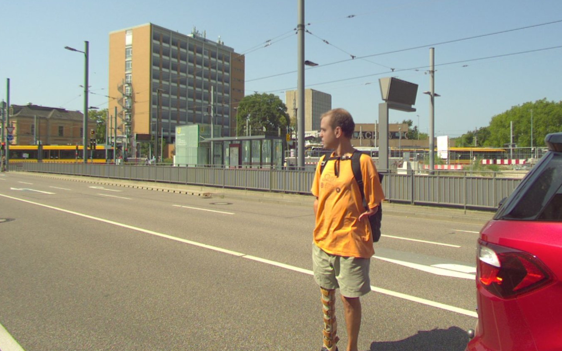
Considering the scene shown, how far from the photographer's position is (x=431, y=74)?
849 inches

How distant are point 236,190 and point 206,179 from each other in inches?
70.8

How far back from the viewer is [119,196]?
17.1 meters

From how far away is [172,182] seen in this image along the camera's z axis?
20.3 m

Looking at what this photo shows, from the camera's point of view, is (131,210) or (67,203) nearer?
(131,210)

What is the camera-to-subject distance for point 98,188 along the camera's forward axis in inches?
866

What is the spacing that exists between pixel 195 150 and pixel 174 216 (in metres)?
28.8

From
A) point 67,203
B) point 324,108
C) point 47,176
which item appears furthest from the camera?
point 47,176

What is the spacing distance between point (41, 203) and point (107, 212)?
3604 mm

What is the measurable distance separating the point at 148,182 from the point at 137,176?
1.10m

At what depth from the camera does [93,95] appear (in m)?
29.1

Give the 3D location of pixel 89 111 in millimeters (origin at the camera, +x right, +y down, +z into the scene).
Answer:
(-13025, -4316, 28880)

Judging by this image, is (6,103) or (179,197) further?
(6,103)

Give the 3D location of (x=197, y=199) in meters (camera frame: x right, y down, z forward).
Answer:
(-3.20, 0.88, 16.31)

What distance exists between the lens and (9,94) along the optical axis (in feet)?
140

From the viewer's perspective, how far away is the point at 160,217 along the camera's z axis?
10.5m

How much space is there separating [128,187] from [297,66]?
12.2 meters

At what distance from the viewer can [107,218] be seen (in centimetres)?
1002

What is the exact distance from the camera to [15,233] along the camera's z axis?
27.6 feet

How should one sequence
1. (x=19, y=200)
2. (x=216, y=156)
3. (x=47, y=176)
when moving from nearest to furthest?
(x=19, y=200) → (x=47, y=176) → (x=216, y=156)

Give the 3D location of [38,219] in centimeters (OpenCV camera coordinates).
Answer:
(-558, 98, 998)

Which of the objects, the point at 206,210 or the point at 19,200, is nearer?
the point at 206,210

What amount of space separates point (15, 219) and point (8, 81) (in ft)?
131
